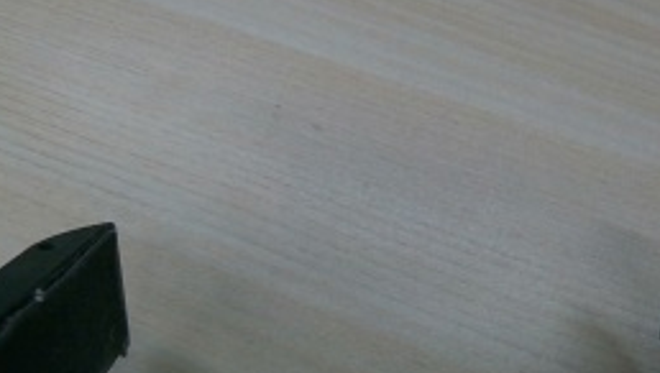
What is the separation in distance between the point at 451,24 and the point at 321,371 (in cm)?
9.0

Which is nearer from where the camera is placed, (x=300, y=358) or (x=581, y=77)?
(x=300, y=358)

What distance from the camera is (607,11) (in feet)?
0.465

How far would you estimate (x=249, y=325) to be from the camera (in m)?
0.107

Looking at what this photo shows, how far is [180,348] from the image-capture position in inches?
4.13

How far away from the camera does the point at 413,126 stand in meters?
0.127

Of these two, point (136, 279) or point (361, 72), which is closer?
point (136, 279)

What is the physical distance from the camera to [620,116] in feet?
0.419

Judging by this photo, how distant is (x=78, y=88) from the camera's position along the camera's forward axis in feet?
0.434

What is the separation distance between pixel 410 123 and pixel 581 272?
1.91 inches

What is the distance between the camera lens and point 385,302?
0.356ft

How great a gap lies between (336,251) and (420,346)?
0.082 ft

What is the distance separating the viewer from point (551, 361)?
0.103m

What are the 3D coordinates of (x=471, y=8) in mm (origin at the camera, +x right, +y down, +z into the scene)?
(36, -45, 142)

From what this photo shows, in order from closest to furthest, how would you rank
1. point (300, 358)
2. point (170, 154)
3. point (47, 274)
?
point (47, 274), point (300, 358), point (170, 154)

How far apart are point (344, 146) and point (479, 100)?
0.034 m

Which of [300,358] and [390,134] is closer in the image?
[300,358]

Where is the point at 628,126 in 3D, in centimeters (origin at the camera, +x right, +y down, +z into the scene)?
(6.9, -1.4, 12.7)

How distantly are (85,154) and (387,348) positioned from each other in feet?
0.254

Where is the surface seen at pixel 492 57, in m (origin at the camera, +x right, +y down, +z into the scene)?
(0.040, -0.031, 0.135)

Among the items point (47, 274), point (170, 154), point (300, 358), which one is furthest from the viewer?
point (170, 154)

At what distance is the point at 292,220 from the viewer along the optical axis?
0.383 ft

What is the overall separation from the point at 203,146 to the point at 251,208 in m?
0.019
